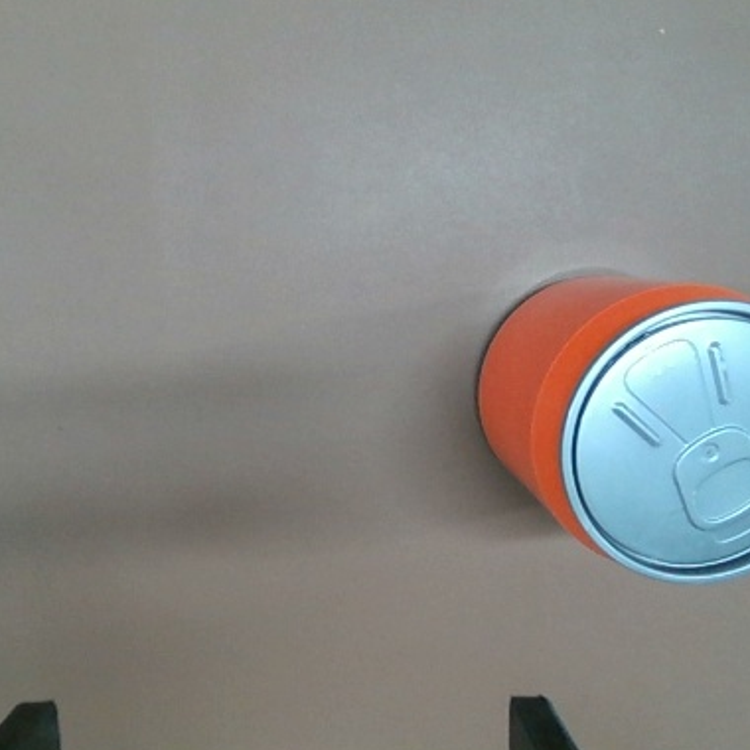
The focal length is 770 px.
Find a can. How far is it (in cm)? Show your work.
Pixel: (672, 417)
Endpoints: (596, 551), (727, 288)
Span in pixels = sqrt((727 - 596)^2 + (551 - 288)^2) = 294 px
Physical span ≈ 16.4 cm
Distance = focal length * physical span / span in pixels = 770 * 16.4 / 294 = 43.0 cm
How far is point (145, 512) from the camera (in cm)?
65.1
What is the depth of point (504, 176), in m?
0.589
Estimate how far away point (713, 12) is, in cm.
56.3
